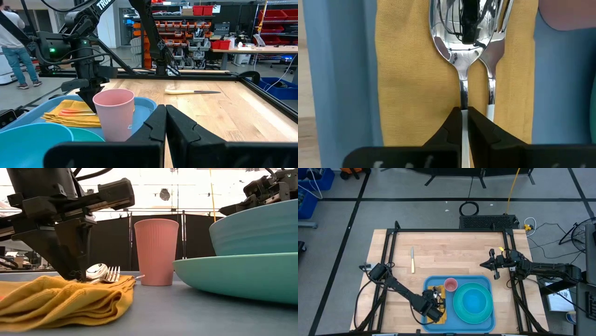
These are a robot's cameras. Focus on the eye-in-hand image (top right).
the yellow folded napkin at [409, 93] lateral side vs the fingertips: Left.
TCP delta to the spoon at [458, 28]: Left: 4 millimeters, up: 57 millimeters, forward: 4 millimeters.
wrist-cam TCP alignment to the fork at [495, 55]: Right: 24 millimeters, up: 39 millimeters.
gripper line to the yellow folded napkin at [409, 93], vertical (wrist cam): Up: 16 millimeters.
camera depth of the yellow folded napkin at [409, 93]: 100 millimeters.
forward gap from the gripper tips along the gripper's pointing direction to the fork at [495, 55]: 11 millimeters.
